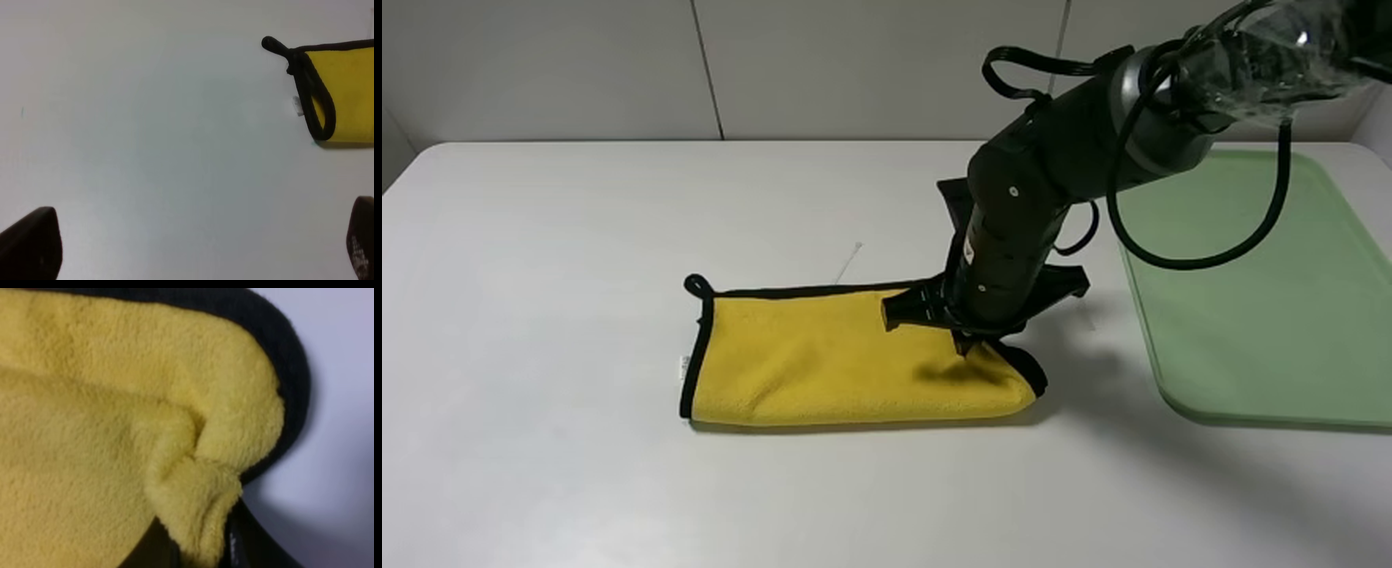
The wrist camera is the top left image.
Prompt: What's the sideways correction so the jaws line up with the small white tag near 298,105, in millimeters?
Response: right: 114 millimeters

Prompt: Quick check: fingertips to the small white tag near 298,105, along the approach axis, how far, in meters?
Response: about 0.262 meters

